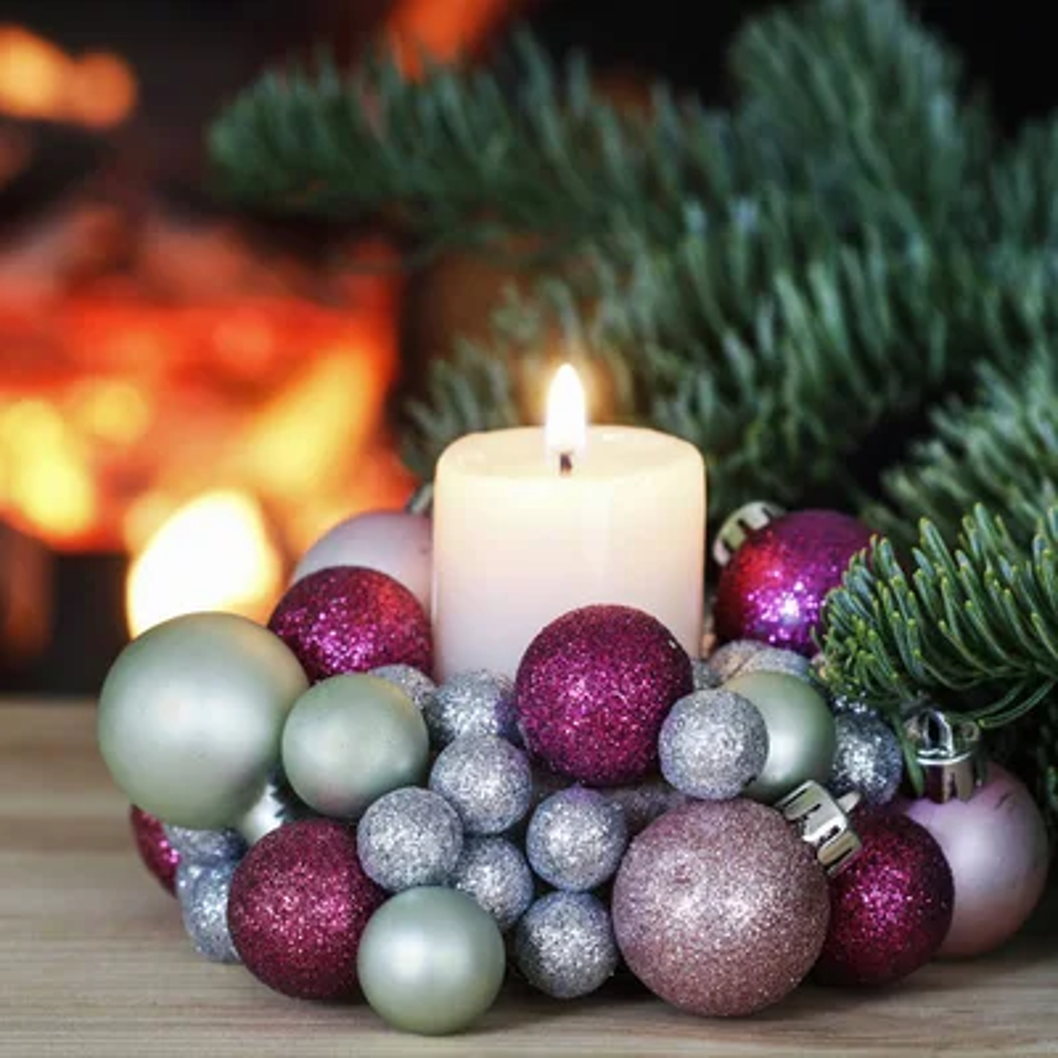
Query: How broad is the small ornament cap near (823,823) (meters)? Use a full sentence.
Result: A gripper closing on the small ornament cap near (823,823) needs an opening of about 0.016 m.
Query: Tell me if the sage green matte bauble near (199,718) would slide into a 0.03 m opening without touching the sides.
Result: No
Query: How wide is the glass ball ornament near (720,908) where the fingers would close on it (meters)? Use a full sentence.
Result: The estimated width of the glass ball ornament near (720,908) is 0.048 m.
